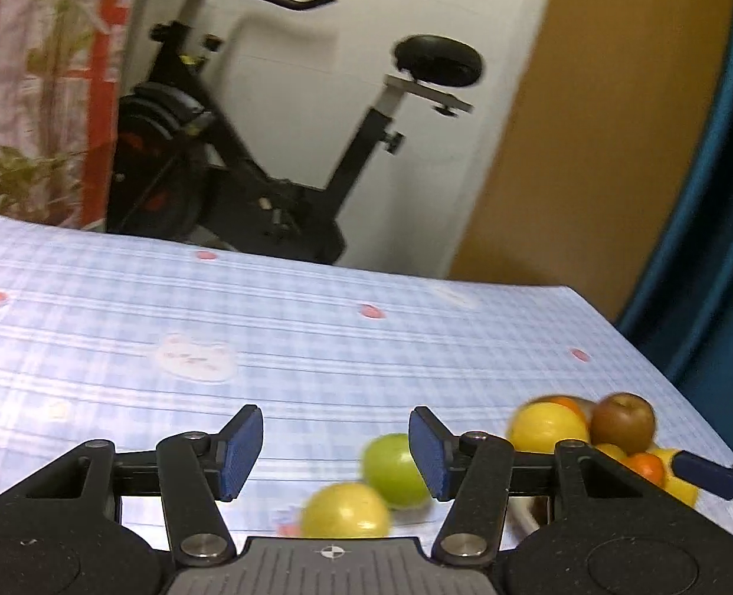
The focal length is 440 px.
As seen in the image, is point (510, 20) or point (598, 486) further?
point (510, 20)

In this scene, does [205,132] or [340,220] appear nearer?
[205,132]

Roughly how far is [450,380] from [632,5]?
0.617 m

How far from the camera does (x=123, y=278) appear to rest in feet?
1.163

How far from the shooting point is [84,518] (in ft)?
0.186

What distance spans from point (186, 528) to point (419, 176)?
50.08 inches

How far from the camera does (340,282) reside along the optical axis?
1.531 feet

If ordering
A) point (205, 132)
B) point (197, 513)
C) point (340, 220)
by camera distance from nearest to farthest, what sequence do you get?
point (197, 513) → point (205, 132) → point (340, 220)

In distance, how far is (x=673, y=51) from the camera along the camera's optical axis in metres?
0.478

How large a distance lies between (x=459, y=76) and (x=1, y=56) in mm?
911

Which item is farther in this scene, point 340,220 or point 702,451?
point 340,220

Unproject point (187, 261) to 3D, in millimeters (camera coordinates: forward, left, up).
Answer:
(411, 175, 36)

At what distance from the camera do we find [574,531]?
2.26 inches

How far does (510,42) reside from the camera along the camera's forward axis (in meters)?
1.052

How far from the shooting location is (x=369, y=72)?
3.735 ft

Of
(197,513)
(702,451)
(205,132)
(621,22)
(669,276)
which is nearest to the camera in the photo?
(197,513)

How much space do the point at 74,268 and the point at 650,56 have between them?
794mm

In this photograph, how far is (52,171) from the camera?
762 mm

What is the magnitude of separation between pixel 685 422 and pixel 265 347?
0.496 metres

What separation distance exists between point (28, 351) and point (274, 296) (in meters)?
0.225

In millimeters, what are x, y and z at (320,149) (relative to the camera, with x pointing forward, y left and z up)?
(1257, 133, 439)

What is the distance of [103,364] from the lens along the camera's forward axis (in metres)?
0.263

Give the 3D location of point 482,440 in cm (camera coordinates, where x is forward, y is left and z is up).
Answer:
(10.6, -3.0, -3.6)
